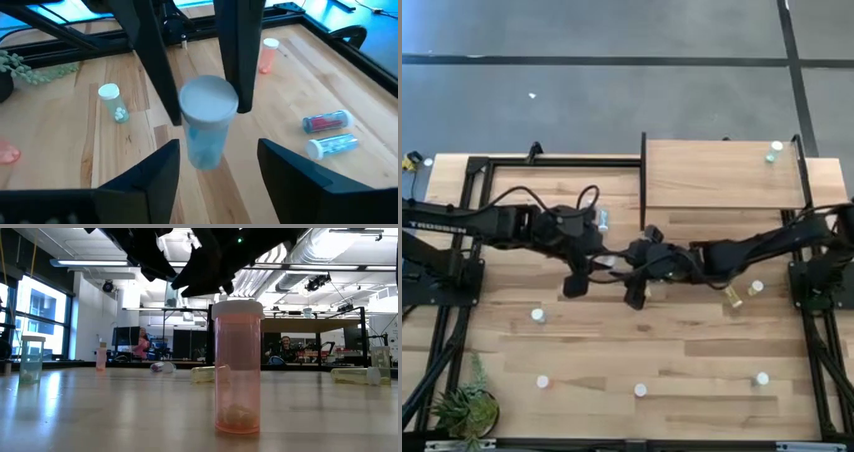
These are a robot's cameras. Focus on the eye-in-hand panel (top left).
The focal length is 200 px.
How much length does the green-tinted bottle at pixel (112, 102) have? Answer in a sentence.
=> Lengthwise, the green-tinted bottle at pixel (112, 102) comes in at around 2.6 inches.
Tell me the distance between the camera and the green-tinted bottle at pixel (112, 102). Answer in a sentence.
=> In this image, the depth of the green-tinted bottle at pixel (112, 102) is roughly 11.1 inches.
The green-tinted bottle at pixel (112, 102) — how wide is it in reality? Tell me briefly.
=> The green-tinted bottle at pixel (112, 102) is roughly 1.0 inches across.
